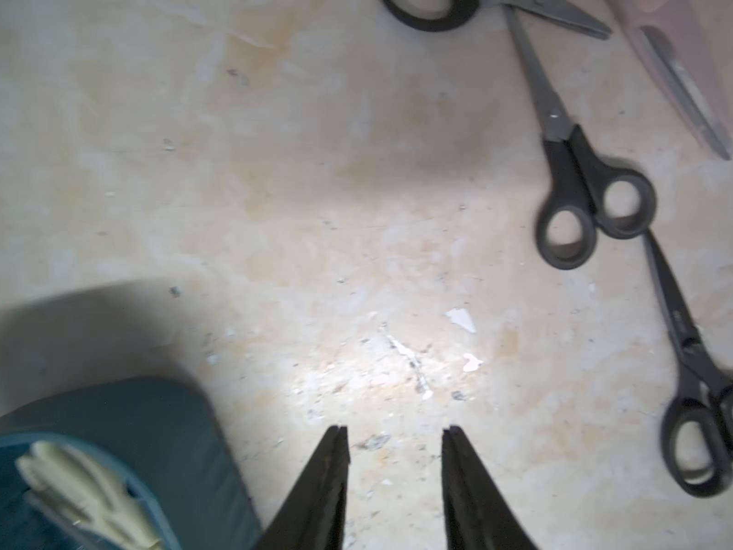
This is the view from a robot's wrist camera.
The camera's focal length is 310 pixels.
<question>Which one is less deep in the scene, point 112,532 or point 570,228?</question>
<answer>point 570,228</answer>
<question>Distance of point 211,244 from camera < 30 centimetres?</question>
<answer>yes</answer>
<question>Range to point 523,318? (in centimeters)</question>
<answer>18.2</answer>
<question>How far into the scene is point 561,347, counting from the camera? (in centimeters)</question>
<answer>18.4</answer>
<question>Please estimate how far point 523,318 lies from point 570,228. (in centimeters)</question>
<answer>5.5</answer>
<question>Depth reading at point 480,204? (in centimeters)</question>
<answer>16.9</answer>
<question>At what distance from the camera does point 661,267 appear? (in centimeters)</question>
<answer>16.5</answer>
